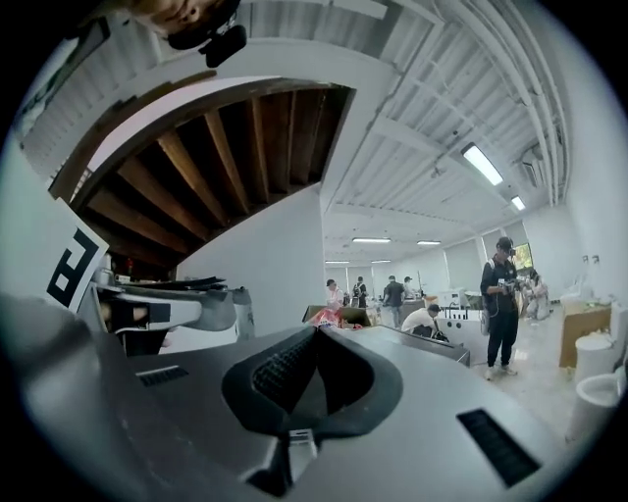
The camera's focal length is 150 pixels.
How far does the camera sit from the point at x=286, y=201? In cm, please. Looks like 191.4 centimetres.
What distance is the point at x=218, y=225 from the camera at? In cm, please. The camera is 152.0 centimetres from the point at x=218, y=225.
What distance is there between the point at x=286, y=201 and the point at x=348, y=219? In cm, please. Straight line: 181.5 centimetres.
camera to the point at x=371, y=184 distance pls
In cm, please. Looks like 225.7 centimetres.
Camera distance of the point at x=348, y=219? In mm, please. It's about 3322 millimetres away.
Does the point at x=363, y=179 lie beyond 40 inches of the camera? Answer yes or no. Yes.
